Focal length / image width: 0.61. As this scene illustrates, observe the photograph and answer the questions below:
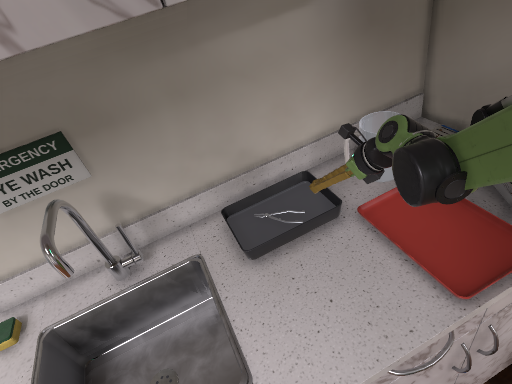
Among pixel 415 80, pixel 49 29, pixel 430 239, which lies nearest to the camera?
pixel 49 29

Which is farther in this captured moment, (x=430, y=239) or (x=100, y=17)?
(x=430, y=239)

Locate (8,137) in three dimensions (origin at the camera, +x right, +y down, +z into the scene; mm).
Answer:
(-540, -119, 687)

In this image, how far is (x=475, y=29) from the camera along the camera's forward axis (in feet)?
2.857

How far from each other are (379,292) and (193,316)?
0.544 m

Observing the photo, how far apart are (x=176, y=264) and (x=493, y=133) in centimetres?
75.2

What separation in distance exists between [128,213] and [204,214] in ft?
0.726

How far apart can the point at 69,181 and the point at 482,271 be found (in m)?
0.963

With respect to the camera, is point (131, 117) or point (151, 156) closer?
point (131, 117)

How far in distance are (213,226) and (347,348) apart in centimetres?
50.4

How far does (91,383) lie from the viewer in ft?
2.792

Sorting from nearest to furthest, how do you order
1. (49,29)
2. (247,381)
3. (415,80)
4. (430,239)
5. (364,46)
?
(49,29)
(247,381)
(430,239)
(364,46)
(415,80)

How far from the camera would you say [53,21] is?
34.9 cm

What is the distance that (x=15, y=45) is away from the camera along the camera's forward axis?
1.138ft

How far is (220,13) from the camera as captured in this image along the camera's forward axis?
731mm

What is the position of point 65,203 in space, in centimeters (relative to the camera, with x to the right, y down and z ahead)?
(-41.8, 2.5, 69.2)

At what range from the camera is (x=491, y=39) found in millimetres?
844

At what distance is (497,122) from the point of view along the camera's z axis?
36.4 cm

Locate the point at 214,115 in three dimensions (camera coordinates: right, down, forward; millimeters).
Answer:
(-112, -207, 852)

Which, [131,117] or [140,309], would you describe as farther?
[140,309]

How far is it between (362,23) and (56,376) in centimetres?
121.6

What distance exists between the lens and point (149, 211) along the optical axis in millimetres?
922

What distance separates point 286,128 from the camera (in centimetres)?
96.7
